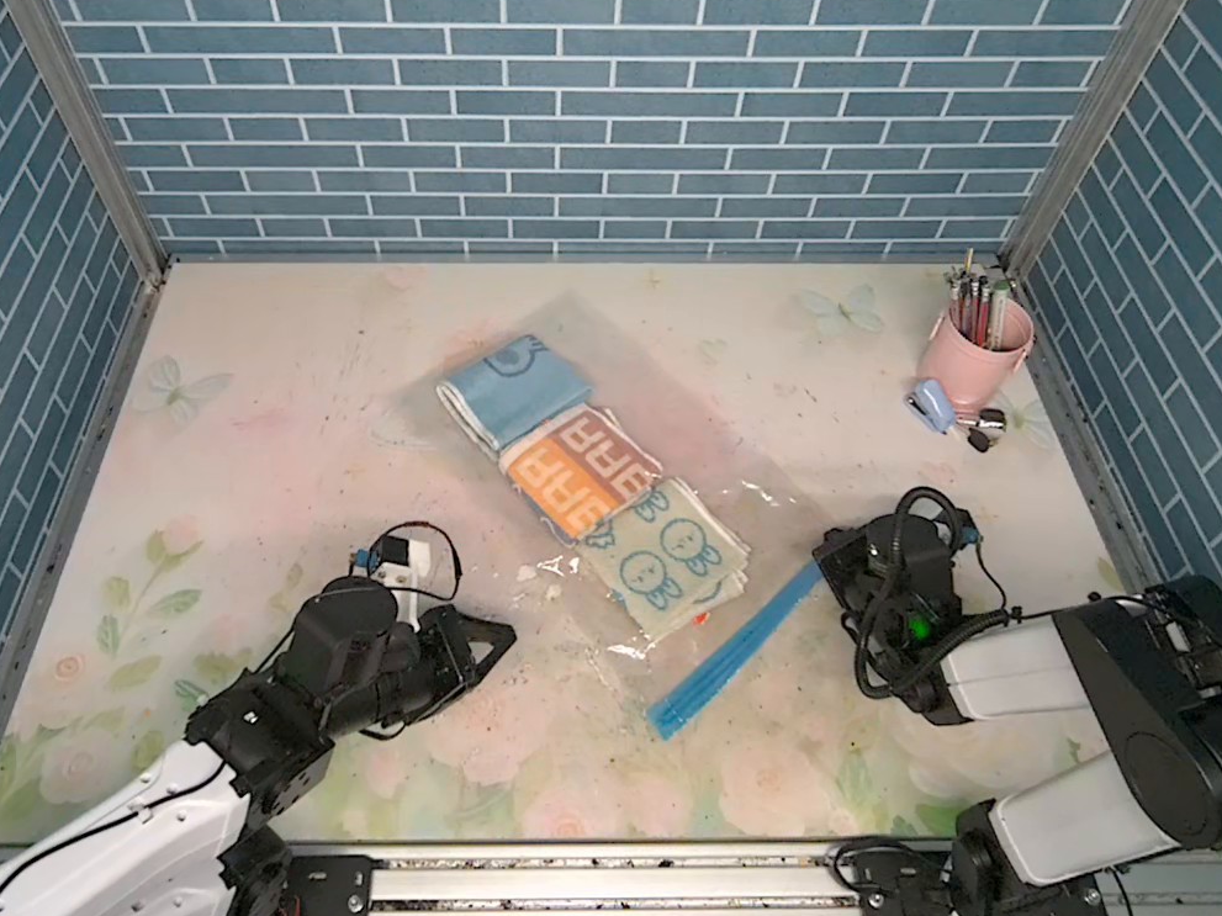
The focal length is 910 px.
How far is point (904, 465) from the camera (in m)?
1.035
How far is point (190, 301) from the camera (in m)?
1.211
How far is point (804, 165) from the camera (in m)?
1.153
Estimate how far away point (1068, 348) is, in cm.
117.4
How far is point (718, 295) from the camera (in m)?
1.217
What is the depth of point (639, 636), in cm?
87.9
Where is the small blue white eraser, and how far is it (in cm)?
(929, 400), 105.1 cm
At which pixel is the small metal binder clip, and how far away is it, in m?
(989, 418), 1.061 m
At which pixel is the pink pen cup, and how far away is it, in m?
(974, 350), 1.011 m
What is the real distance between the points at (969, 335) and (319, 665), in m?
0.770
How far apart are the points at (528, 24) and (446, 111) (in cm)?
15.7
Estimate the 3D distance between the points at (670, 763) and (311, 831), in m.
0.322
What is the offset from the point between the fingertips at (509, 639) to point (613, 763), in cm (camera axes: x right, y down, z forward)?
9.4, 12.0, 2.0
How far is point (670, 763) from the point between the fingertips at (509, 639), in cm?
18.9
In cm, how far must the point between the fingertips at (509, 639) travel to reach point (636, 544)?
19.2
